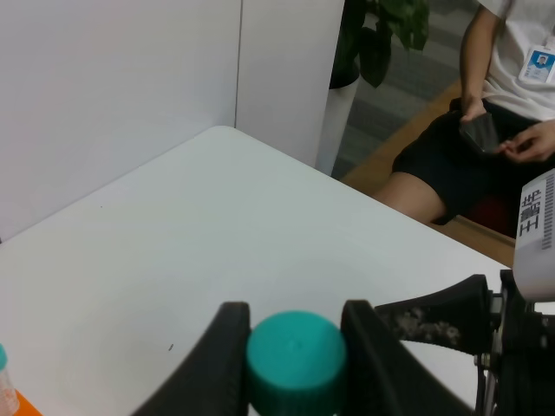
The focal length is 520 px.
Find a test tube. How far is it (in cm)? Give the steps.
Pixel: (296, 360)
Endpoints: (247, 363), (346, 363)
Size in the image = 346 - 247 = 99 px
Real size ~ 1.9 cm
Depth = focal length * real size / size in the image = 520 * 1.9 / 99 = 10.0 cm
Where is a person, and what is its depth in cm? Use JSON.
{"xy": [519, 82], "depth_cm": 110.1}
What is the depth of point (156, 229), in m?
0.593
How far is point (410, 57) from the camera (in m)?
2.657
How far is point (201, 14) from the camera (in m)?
0.629
